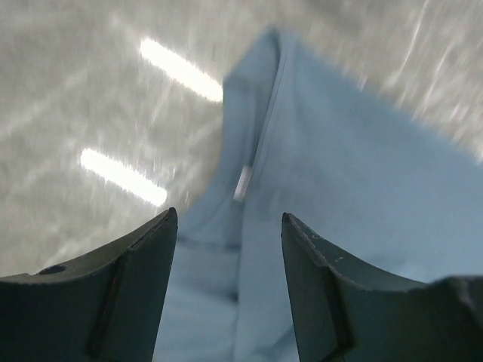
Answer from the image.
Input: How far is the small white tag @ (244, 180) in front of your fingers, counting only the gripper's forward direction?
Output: The approach-axis offset between the TCP and the small white tag @ (244, 180) is 8.1 cm.
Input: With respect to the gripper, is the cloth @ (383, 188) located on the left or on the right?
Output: With the gripper as reference, the cloth @ (383, 188) sits to the right.
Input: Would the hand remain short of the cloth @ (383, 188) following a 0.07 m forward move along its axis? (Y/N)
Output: Y
